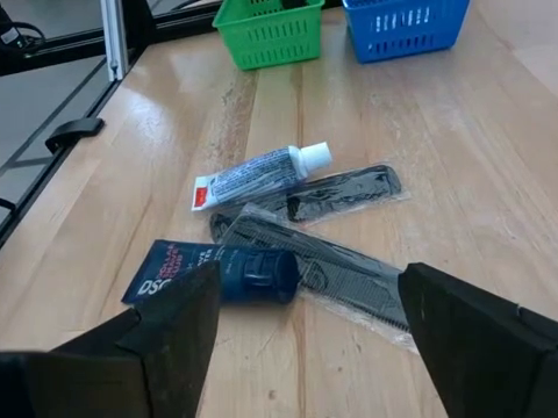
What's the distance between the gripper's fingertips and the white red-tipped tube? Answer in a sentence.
From the end effector fingertips to the white red-tipped tube it is 15.0 centimetres.
